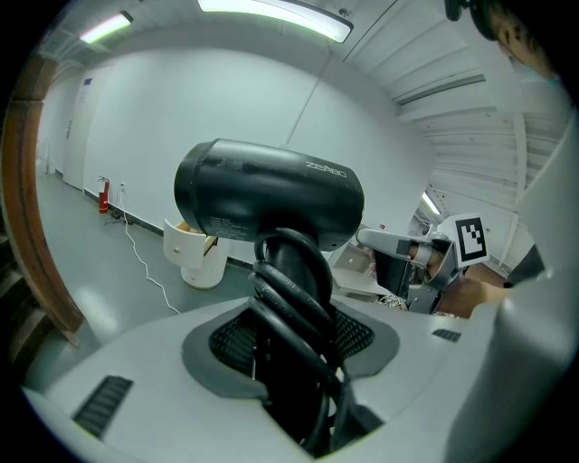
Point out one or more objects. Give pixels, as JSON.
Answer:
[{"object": "cord", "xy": [287, 311]}]

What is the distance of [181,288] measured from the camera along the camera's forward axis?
0.88 m

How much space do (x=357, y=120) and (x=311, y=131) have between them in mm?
513

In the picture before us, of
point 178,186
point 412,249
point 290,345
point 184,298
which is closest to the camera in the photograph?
point 290,345

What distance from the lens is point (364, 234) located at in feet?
0.59

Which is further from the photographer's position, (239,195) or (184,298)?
(184,298)

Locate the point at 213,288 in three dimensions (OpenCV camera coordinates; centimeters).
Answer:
(-67.9, 50.2, 105.4)

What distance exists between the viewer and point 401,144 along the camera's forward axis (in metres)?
1.17

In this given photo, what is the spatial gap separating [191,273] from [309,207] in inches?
45.55

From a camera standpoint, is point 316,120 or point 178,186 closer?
point 178,186

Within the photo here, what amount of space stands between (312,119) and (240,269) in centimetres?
167.1

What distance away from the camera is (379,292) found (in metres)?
1.36

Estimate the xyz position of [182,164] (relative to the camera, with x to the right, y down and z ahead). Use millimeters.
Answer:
(-89, -55, 88)

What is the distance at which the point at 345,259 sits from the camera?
5.091ft

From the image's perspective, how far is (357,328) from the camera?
0.06 meters

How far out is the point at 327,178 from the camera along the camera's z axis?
0.321 ft

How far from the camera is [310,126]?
1.04 m

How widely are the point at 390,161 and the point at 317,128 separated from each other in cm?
90.4
